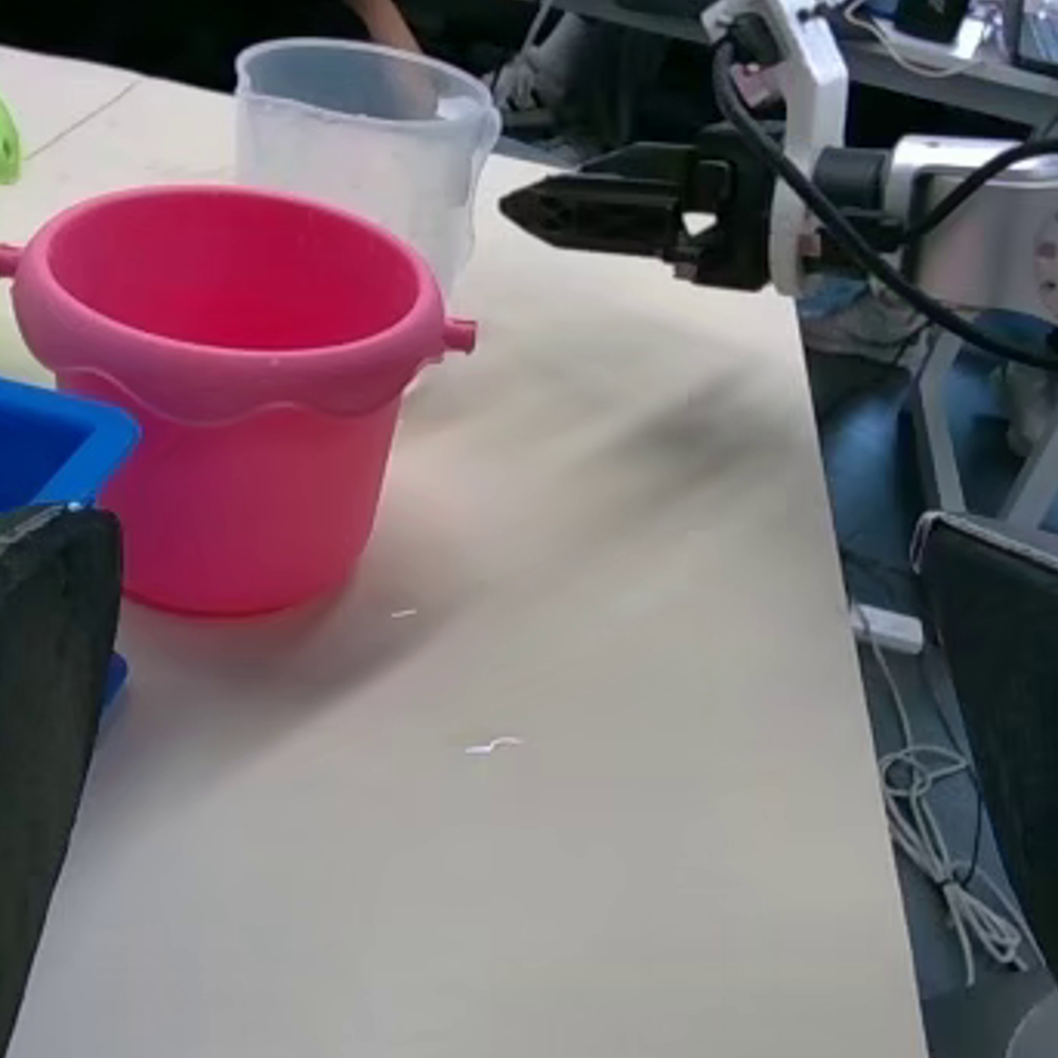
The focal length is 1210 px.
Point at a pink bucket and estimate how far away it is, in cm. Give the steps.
Location: (260, 325)
Opposite edges: (188, 190), (349, 574)
Size in the image = sqrt((349 - 188)**2 + (574 - 190)**2) = 416 px
Real size ~ 11.9 cm
Depth = focal length * real size / size in the image = 1210 * 11.9 / 416 = 34.6 cm
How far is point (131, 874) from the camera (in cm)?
24.6
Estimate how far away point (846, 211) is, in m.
0.409
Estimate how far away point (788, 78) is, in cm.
41.7
